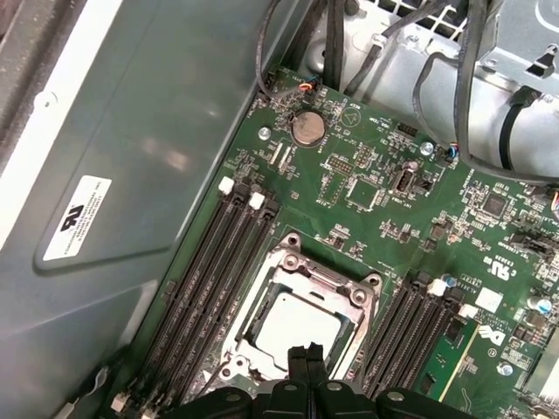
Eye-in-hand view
The cpu cover at column 325, row 278 is how far from the camera? A rough figure will do.
=> 21 cm.
Distance of the surface at column 138, row 16 from the lens? A rough figure will do.
=> 9 cm.
Quick one: depth of the surface at column 226, row 312? A rough figure will do.
=> 22 cm.
